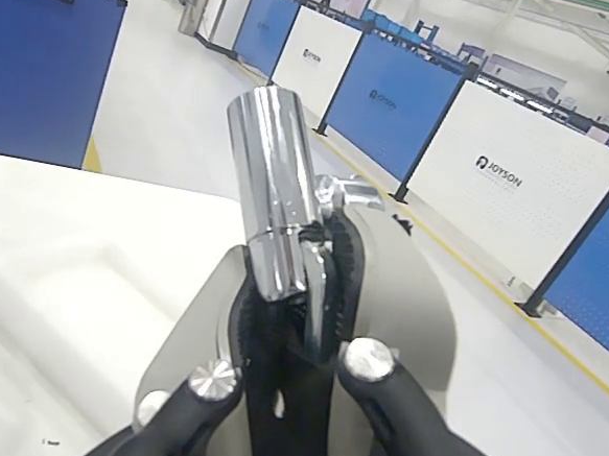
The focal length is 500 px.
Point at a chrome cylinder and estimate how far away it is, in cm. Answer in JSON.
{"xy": [267, 132], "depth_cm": 11.7}
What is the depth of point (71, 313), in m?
0.472
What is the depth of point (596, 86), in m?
4.487
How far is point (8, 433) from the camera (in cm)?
35.7
